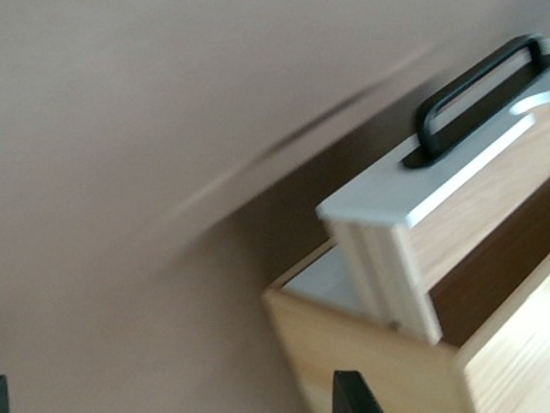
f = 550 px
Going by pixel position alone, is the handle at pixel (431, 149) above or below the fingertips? above
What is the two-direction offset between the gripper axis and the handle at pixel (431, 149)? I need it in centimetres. right 17.1 cm, then up 6.1 cm
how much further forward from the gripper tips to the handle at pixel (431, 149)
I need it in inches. 9.3 in
